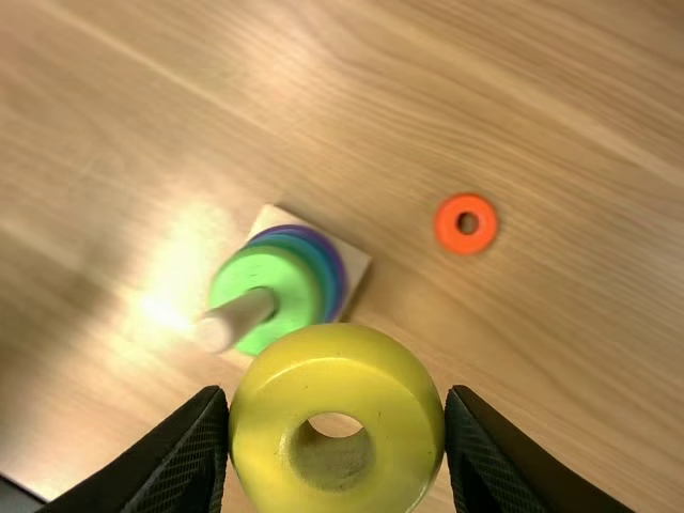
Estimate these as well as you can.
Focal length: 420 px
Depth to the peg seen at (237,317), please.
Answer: Estimated at 14.1 cm.
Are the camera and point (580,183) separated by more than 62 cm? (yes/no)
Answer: no
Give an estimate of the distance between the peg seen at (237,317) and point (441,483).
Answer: Straight line: 25.6 cm.
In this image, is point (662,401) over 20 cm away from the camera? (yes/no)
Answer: yes
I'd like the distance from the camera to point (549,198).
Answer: It's about 30.1 cm away.
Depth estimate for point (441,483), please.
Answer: About 31.3 cm from the camera.
